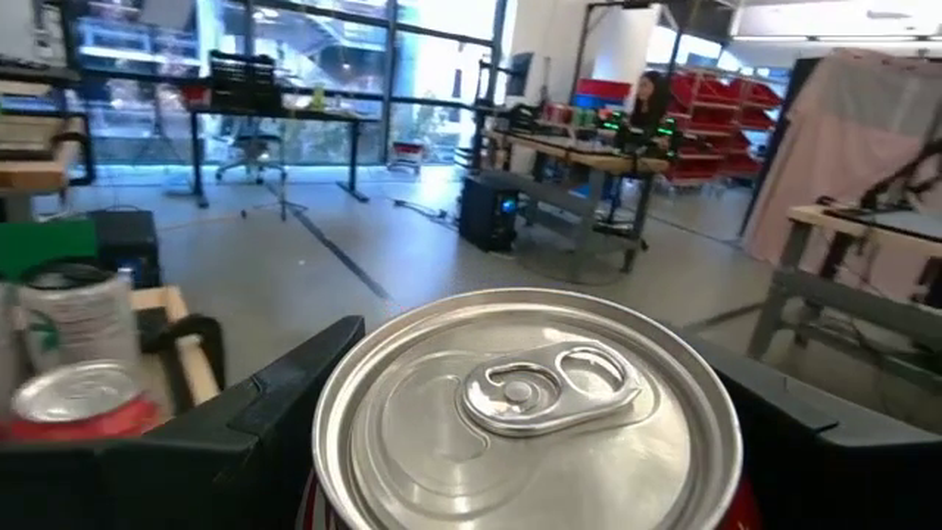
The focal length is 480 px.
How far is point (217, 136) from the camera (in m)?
3.833
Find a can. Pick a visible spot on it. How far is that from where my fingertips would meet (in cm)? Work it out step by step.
Where the fingertips would meet: at (514, 341), depth ≈ 10.9 cm
Can: at (524, 411), depth ≈ 6.5 cm
Forward = object depth − fingertip depth = 6.5 − 10.9 = -4.4 cm
Right of the fingertips ≈ -0.3 cm
Down from the fingertips ≈ 0.2 cm
Distance = √(forward² + right² + down²) = √((-4.4)² + (-0.3)² + 0.2²) = 4.4 cm
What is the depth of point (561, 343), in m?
0.076
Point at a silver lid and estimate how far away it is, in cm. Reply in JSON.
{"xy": [80, 390], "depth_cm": 26.7}
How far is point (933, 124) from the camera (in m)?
3.167
